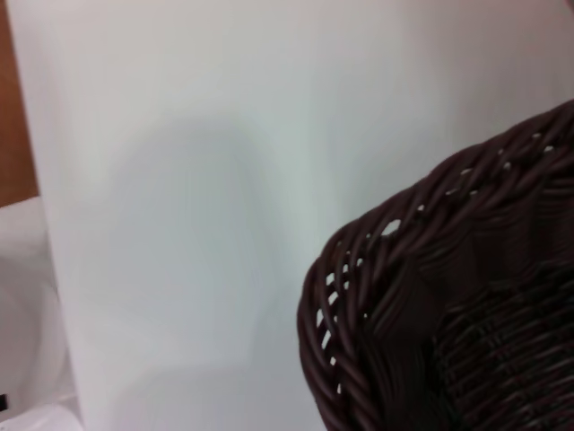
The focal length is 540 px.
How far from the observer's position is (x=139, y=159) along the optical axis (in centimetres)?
26.3

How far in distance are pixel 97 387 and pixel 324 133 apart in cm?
15.8

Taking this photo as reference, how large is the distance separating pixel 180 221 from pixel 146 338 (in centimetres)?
5.7

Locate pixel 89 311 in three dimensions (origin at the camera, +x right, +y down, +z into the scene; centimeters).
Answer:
(-9.6, 4.5, 25.9)

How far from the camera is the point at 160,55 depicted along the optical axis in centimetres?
26.6

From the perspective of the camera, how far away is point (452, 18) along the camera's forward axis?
0.812 ft

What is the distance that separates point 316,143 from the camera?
25.2 cm

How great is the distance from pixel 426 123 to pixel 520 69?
4.6 centimetres

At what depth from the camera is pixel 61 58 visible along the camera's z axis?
0.272 metres

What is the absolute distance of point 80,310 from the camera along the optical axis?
26.0 cm

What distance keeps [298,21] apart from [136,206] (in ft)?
0.383

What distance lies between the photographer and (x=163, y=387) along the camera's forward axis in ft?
0.825

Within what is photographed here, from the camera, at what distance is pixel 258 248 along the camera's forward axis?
0.252 metres

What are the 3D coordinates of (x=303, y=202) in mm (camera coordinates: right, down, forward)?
(5, -7, 250)

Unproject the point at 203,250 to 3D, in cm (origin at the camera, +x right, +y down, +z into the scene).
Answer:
(-4.2, 1.6, 25.5)

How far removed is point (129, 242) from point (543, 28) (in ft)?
0.697

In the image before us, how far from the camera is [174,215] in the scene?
25.9cm
